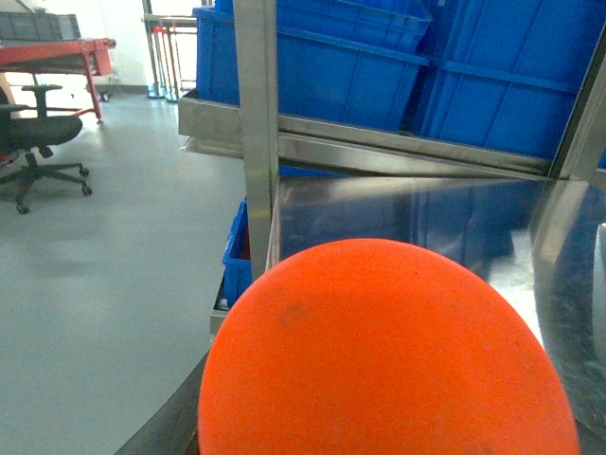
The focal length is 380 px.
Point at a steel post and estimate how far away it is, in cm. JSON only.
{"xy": [258, 133], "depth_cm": 68.9}
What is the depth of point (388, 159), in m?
0.75
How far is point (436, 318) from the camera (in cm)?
6.7
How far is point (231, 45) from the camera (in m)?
0.71
